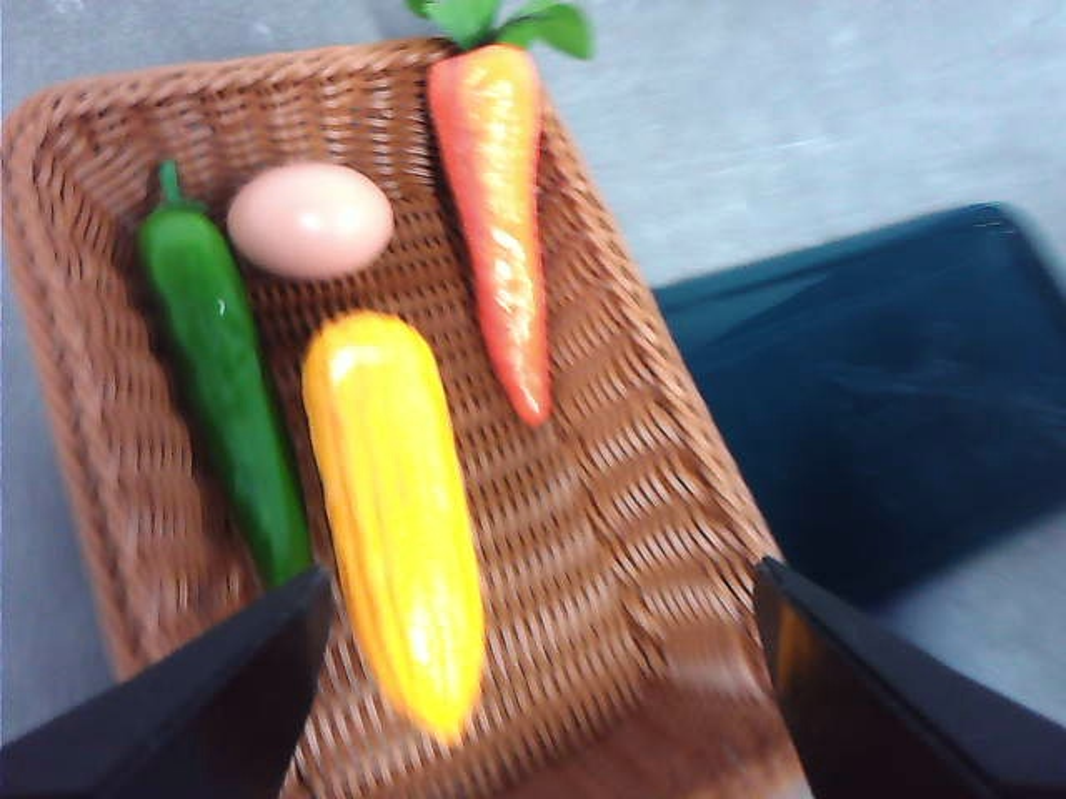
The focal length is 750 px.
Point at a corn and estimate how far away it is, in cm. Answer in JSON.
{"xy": [395, 508], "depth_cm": 24.0}
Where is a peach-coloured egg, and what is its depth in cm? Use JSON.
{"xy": [312, 218], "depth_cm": 27.9}
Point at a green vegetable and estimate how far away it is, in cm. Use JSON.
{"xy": [225, 392], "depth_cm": 25.9}
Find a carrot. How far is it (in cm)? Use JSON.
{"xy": [495, 200], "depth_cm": 28.7}
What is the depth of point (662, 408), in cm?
27.7
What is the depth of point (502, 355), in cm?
29.6
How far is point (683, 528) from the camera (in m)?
0.274
